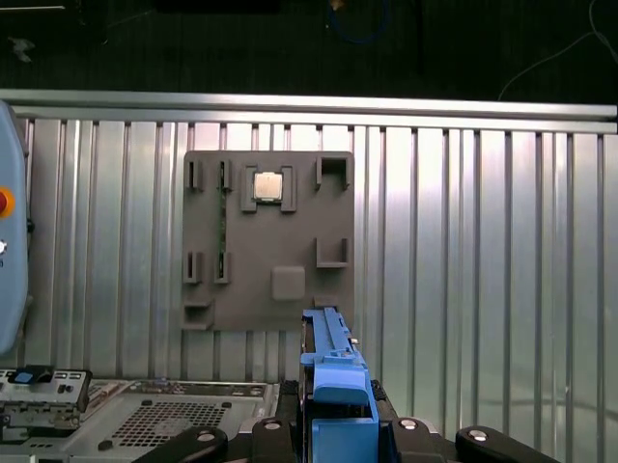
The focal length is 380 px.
1. For this image, determine the depth of the small square metal-capped chip. [metres]
approx. 0.449 m
2. How wide is the small square metal-capped chip, so I know how far to open the claw (metres)?
approx. 0.033 m
